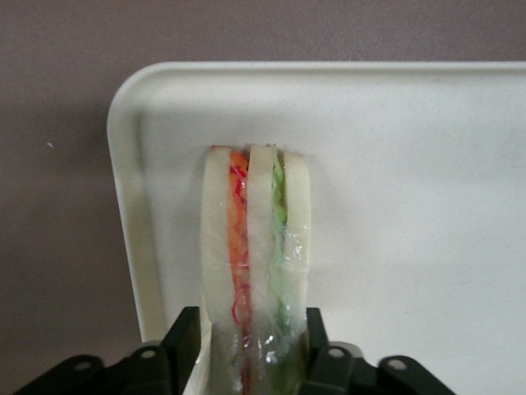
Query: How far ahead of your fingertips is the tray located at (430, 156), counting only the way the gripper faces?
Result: 1.2 in
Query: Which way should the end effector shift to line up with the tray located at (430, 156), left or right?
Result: right
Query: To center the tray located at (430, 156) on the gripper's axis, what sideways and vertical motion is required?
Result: 3.7 in right / 3.1 in up
